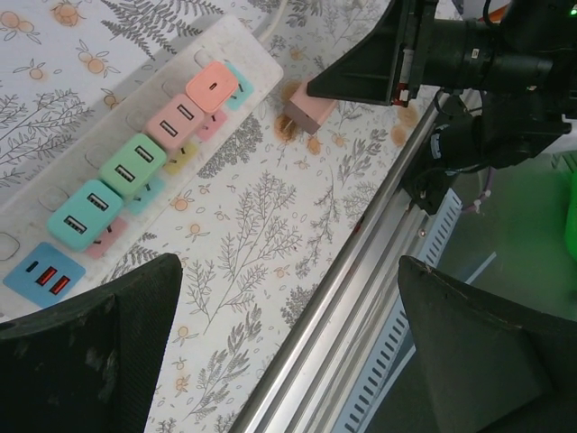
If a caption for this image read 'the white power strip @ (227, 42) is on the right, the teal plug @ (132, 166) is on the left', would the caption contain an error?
no
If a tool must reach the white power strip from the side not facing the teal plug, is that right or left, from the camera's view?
right
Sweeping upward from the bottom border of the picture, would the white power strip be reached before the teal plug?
no
